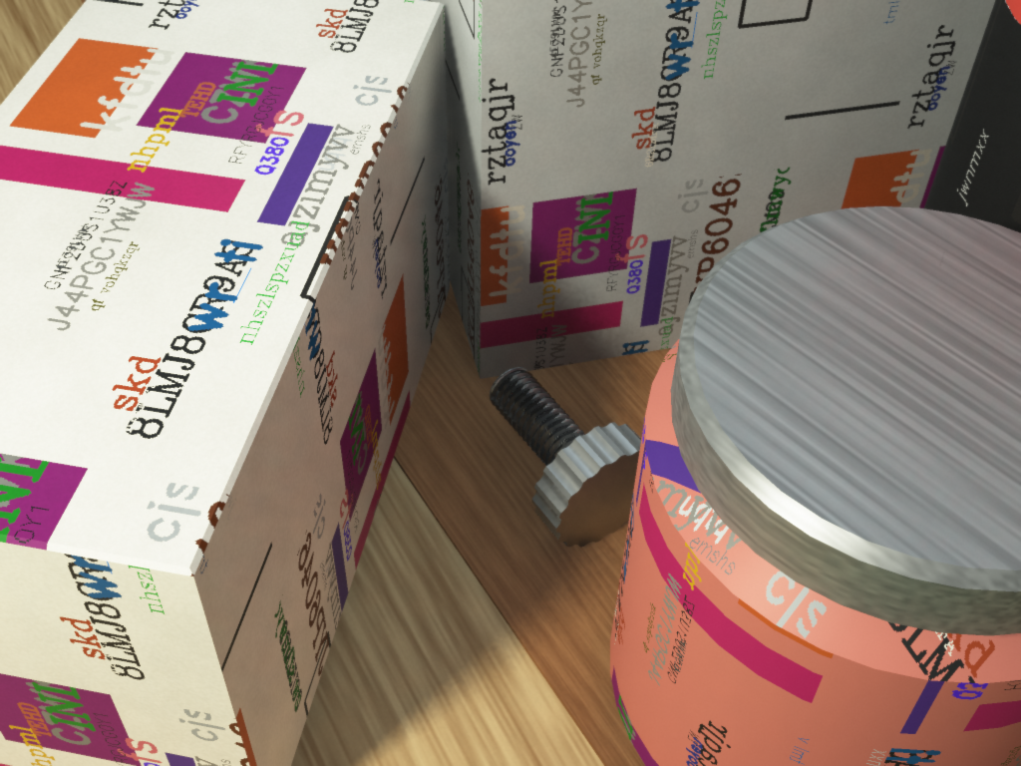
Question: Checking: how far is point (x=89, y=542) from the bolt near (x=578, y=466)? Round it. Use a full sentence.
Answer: The bolt near (x=578, y=466) lies at a distance from point (x=89, y=542) of about 12 centimeters.

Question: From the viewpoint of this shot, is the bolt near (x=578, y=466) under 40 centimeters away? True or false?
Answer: True

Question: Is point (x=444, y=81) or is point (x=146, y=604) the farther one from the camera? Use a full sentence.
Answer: For point (x=444, y=81) versus point (x=146, y=604), the deeper object is point (x=444, y=81).

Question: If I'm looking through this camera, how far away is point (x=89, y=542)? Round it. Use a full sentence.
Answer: Point (x=89, y=542) lies at roughly 17 centimeters from the camera.

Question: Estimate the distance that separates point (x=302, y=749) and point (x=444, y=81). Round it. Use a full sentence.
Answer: Measured in 3D, the distance from point (x=302, y=749) to point (x=444, y=81) is 15 centimeters.

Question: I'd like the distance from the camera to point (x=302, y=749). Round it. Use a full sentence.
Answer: Looking through the camera, point (x=302, y=749) is about 25 centimeters away.

